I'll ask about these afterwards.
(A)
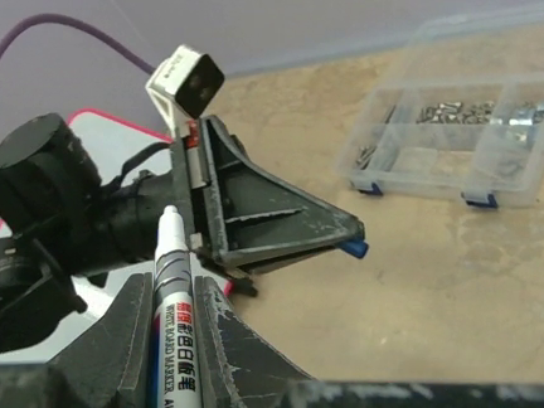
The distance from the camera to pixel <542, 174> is 535 millimetres.
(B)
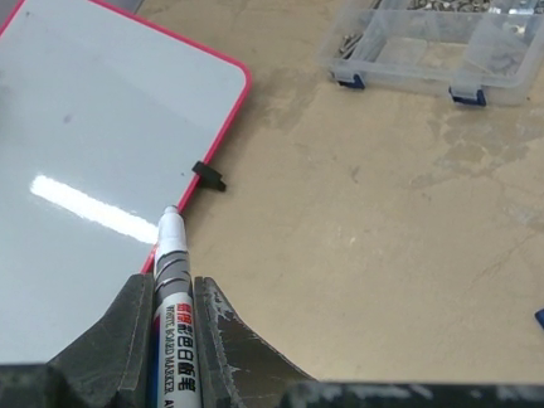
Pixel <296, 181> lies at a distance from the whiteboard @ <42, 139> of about 280 millimetres.
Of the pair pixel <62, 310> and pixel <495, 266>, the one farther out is pixel <62, 310>.
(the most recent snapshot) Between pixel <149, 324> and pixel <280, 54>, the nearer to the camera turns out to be pixel <149, 324>.
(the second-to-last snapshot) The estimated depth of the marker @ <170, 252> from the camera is 150 millimetres.
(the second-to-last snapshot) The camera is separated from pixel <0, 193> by 323 millimetres.
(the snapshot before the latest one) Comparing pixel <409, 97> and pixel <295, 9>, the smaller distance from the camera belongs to pixel <409, 97>.
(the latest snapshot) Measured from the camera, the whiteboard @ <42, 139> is 571 millimetres away.
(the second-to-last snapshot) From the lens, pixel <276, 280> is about 621 millimetres away.
